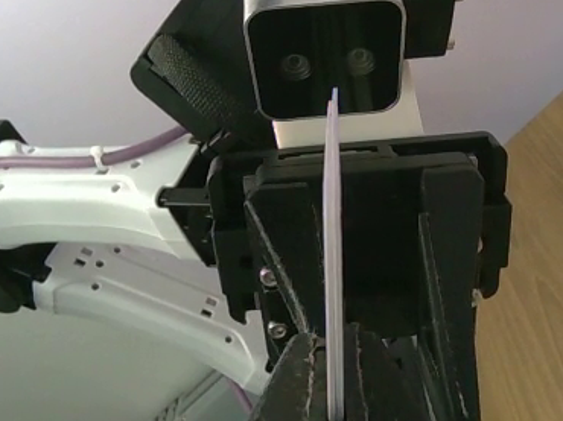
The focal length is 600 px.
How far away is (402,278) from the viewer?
20.3 centimetres

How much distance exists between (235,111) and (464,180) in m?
0.119

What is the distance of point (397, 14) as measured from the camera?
15.2cm

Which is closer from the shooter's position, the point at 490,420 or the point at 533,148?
the point at 490,420

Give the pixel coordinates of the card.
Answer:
(332, 172)

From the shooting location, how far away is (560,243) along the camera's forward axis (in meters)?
0.507

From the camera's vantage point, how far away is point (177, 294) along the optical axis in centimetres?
48.4

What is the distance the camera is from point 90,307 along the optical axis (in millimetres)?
474

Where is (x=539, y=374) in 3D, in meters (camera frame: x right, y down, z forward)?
(0.199, 0.127, 0.452)

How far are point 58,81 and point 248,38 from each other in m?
0.616

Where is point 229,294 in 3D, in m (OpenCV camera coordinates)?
(-0.019, 0.030, 0.222)

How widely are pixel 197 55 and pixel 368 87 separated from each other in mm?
97

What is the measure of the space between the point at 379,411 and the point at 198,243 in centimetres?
28.3

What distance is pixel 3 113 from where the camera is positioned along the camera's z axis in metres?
0.732

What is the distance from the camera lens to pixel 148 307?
1.557 ft

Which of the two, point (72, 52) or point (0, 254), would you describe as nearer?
point (0, 254)

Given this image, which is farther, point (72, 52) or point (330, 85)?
point (72, 52)

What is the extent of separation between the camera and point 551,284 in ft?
1.611
